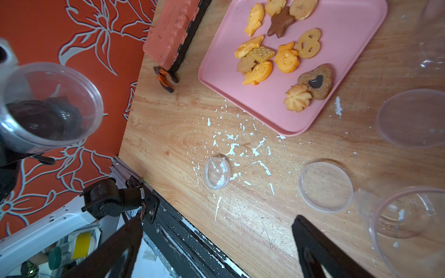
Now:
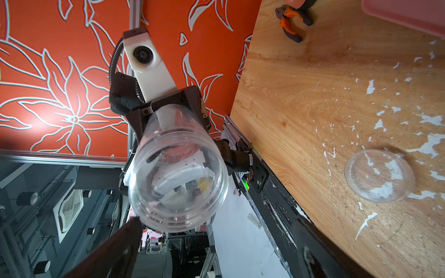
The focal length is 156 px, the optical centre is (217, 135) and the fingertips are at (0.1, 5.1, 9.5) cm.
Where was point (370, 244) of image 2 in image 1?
[221, 218]
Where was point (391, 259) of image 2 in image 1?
[230, 222]
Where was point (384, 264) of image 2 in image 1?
[228, 228]
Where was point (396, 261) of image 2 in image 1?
[232, 221]
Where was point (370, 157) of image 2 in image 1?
[214, 163]
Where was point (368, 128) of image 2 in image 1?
[211, 146]
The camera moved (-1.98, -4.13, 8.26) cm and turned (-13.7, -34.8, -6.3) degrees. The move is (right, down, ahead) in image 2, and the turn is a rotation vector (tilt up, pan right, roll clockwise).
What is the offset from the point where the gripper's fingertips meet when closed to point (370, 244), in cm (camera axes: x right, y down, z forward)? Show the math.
In image 1: (221, 218)
Lens distortion: small
Corrected for the turn = (221, 218) rotated by (13.7, 34.8, 6.3) degrees = (316, 191)
Shift in x = 316 − 370 = -54 px
Pixels from centre = 316 − 217 = 99 px
Depth = (focal length × move right − pixels from centre × move ahead) ÷ shift = (156 × (-1.98) − 99 × 8.26) ÷ (-54) = (-308.88 − 817.74) ÷ (-54) = -1126.62 ÷ (-54) = 20.9 cm
Right of the camera ≈ 20.6 cm
Down from the camera ≈ 13.6 cm
From the fingertips = (right, down, depth) − fingertips = (20.6, 13.6, 20.9) − (0.1, 5.1, 9.5) = (20.5, 8.5, 11.4) cm
Between the fingers? no
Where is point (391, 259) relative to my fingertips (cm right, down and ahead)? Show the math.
In image 1: (230, 222)
Lens distortion: small
Corrected for the turn = (230, 222) rotated by (13.7, 34.8, 6.3) degrees = (327, 199)
Shift in x = 327 − 391 = -64 px
Pixels from centre = 327 − 217 = 110 px
Depth = (focal length × move right − pixels from centre × move ahead) ÷ shift = (156 × (-1.98) − 110 × 8.26) ÷ (-64) = (-308.88 − 908.6) ÷ (-64) = -1217.48 ÷ (-64) = 19.0 cm
Right of the camera ≈ 21.2 cm
Down from the camera ≈ 14.1 cm
From the fingertips = (right, down, depth) − fingertips = (21.2, 14.1, 19.0) − (0.1, 5.1, 9.5) = (21.1, 9.0, 9.5) cm
Between the fingers? no
